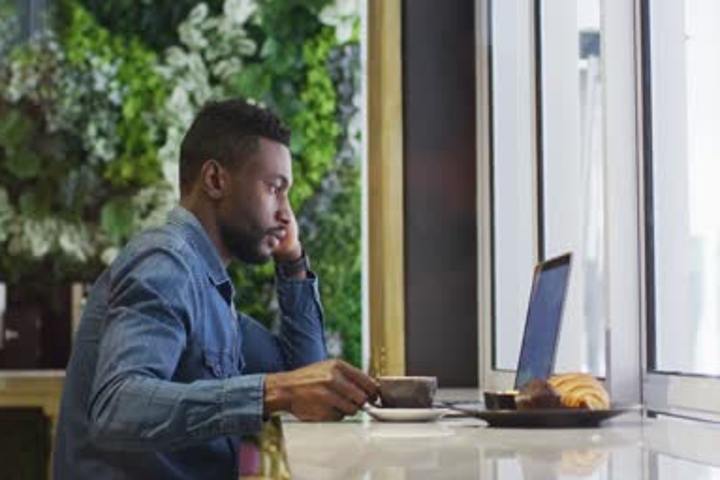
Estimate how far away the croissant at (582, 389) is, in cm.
219.5
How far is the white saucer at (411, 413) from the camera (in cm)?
217.8
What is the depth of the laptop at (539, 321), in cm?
227.7
